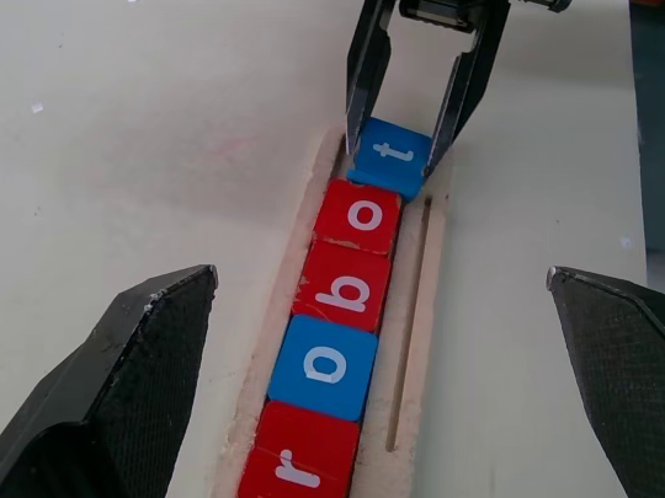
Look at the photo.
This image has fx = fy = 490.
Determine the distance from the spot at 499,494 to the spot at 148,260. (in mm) Roughly 152 millimetres in a straight line.
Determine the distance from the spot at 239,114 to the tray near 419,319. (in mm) Roughly 130 millimetres in a straight line.
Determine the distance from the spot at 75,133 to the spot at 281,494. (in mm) Roughly 179 millimetres in a straight line.
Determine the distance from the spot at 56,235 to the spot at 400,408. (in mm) Roughly 150 millimetres in a straight line.
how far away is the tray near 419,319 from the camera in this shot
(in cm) 18.0 centimetres or so.
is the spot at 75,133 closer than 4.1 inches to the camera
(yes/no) no
